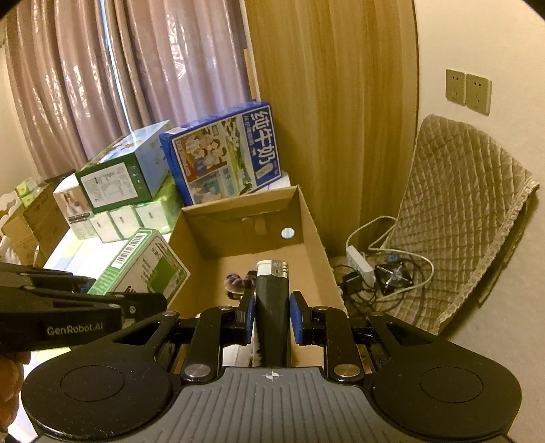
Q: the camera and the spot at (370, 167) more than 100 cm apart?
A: No
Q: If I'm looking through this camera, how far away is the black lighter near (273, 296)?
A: 14.4 cm
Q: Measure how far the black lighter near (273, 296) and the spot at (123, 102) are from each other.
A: 166.5 cm
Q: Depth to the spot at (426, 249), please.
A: 66.1 cm
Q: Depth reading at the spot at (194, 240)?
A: 47.4 cm
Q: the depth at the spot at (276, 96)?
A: 64.0 cm
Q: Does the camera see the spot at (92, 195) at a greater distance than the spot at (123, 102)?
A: No
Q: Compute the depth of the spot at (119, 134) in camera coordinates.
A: 136.5 cm
